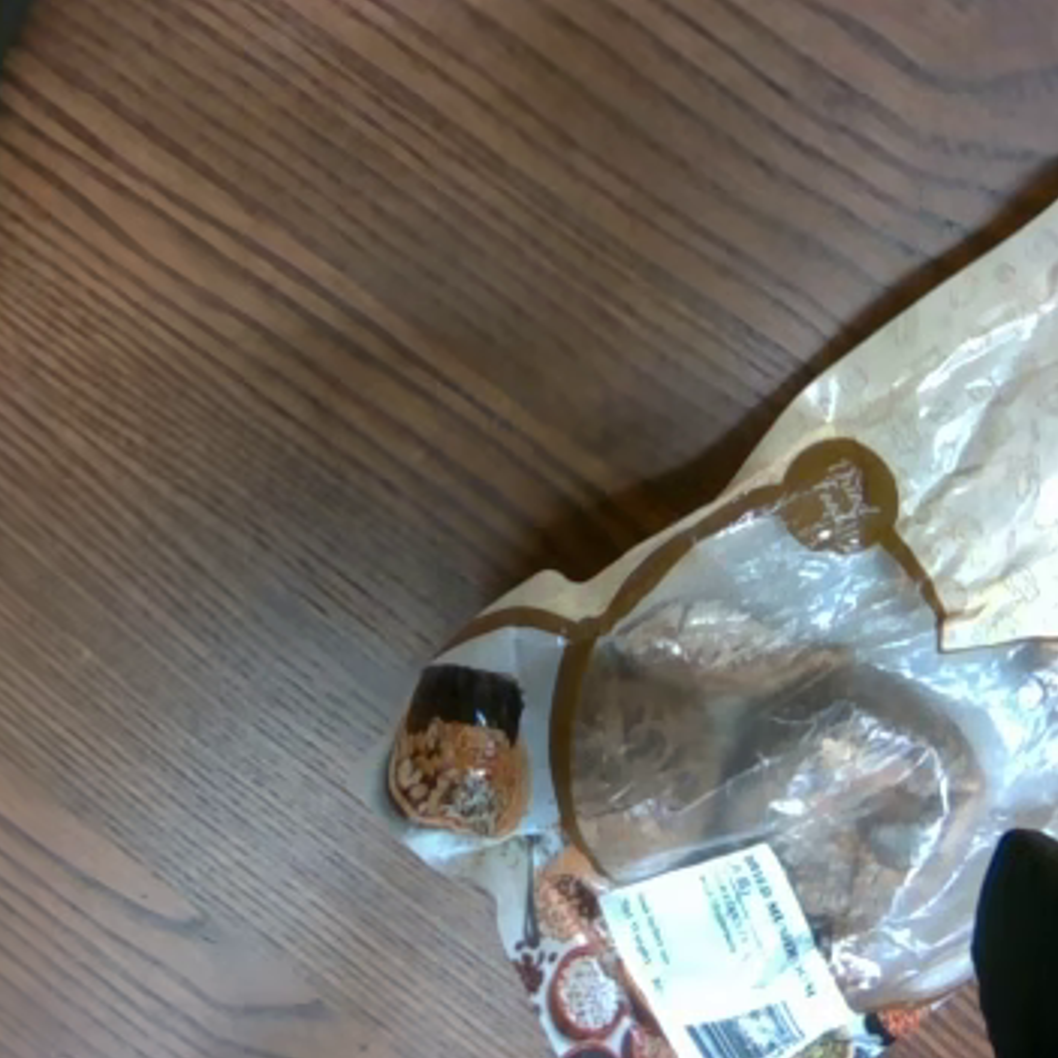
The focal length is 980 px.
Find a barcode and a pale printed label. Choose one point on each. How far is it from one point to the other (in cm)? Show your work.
Barcode: pixel (743, 1032), depth ≈ 20.9 cm
Pale printed label: pixel (727, 972), depth ≈ 20.8 cm
Gap in the image plane ≈ 1.4 cm
Depth gap = 20.9 − 20.8 = 0.1 cm
Total distance = √(gap in the image plane² + depth gap²) = √(1.4² + 0.1²) = 1.4 cm
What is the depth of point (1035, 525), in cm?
17.9
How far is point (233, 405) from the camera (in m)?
0.23
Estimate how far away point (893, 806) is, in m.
0.20
